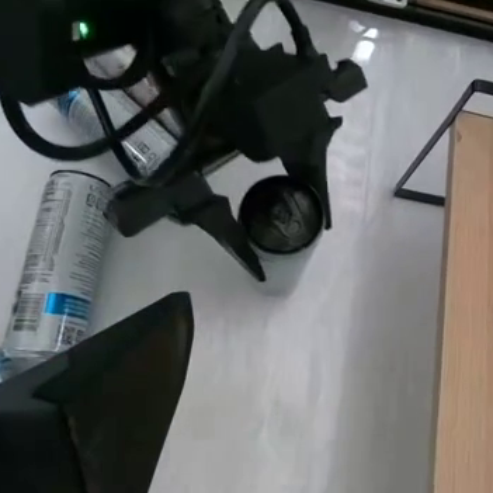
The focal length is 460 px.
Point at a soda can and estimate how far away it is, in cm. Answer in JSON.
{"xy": [72, 229], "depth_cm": 37.2}
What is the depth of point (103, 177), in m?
0.45
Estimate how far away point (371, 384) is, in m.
0.42
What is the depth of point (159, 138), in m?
0.41
